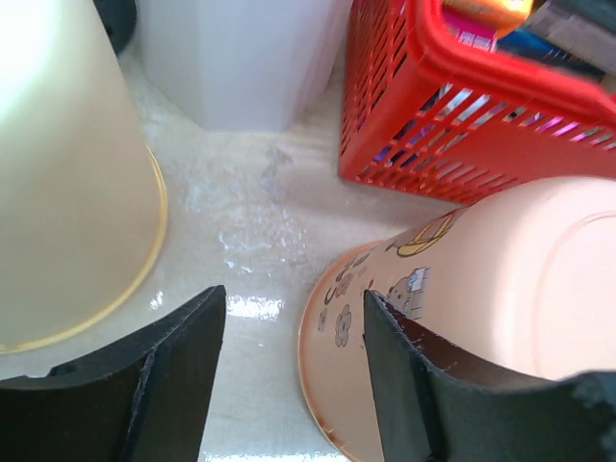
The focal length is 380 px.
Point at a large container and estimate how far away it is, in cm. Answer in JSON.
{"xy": [243, 64], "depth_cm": 32.7}
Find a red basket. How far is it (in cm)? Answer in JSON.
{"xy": [529, 120], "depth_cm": 27.5}
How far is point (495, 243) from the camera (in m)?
0.172
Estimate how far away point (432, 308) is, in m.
0.179
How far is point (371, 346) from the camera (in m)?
0.126
